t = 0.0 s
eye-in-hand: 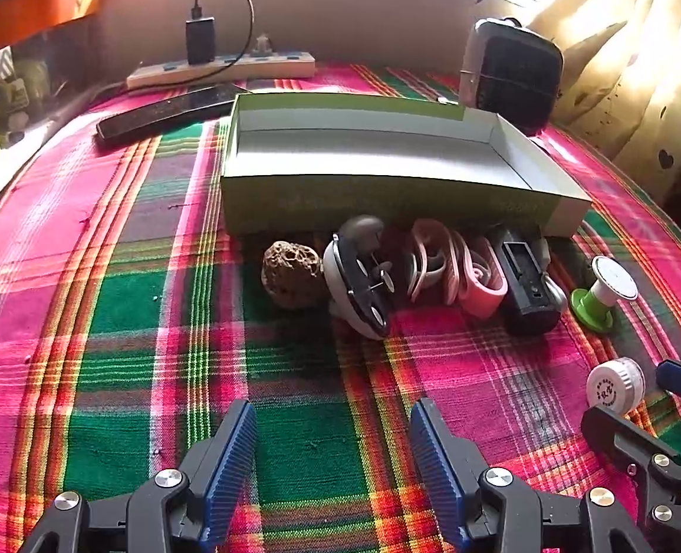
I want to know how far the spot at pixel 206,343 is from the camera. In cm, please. 14.2 centimeters
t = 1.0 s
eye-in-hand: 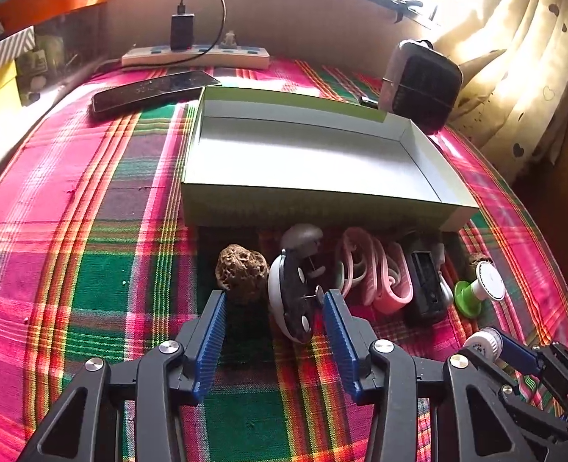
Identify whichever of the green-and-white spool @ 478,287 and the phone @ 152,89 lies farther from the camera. the phone
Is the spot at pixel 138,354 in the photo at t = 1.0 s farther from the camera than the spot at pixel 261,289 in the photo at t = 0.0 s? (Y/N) N
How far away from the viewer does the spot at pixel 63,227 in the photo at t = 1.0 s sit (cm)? 13.2 centimeters
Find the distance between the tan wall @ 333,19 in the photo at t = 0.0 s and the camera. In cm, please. 51.8 centimeters
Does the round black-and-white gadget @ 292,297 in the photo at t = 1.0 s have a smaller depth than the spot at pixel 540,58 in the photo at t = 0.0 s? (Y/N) Y
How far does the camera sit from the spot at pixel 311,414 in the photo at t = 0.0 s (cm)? 12.5 centimeters
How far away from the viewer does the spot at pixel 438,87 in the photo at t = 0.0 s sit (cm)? 50.0 centimeters
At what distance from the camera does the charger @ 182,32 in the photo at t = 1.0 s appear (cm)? 31.7 centimeters
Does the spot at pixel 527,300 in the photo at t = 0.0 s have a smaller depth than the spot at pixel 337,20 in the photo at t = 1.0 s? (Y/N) Y
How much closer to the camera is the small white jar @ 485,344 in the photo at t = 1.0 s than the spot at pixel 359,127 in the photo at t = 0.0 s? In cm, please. 17.9 centimeters
